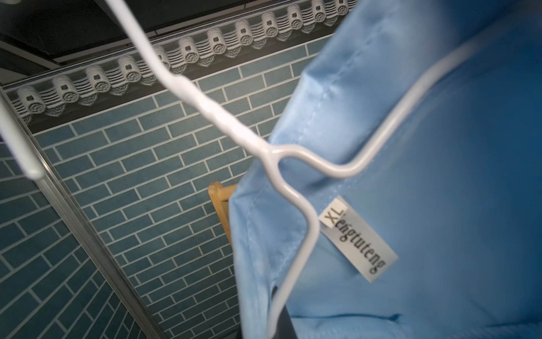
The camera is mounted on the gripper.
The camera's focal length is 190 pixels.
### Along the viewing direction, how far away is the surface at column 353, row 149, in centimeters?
About 7.3 centimeters.

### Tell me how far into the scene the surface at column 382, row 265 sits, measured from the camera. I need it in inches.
About 3.8 inches.

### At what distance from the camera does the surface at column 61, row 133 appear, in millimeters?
About 451 millimeters.

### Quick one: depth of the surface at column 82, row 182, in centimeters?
About 48.3 centimeters.

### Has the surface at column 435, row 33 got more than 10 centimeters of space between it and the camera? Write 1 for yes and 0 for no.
0

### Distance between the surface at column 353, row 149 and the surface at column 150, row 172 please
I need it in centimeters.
About 57.7 centimeters.

